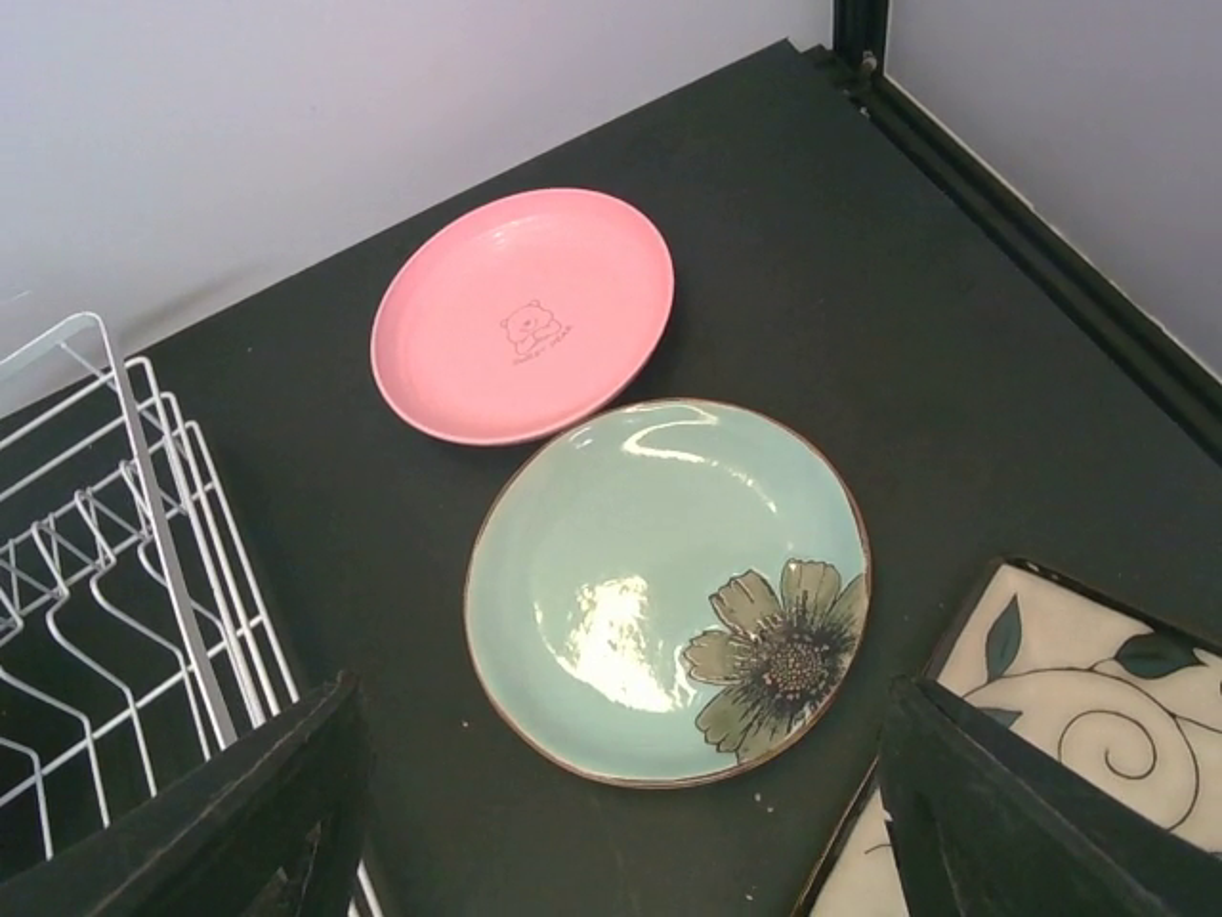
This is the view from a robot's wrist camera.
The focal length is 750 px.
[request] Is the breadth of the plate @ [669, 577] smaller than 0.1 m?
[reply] No.
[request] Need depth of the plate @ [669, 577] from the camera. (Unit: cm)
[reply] 37.8
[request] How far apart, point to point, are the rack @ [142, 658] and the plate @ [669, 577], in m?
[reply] 0.321
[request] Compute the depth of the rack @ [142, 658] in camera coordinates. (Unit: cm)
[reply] 44.2
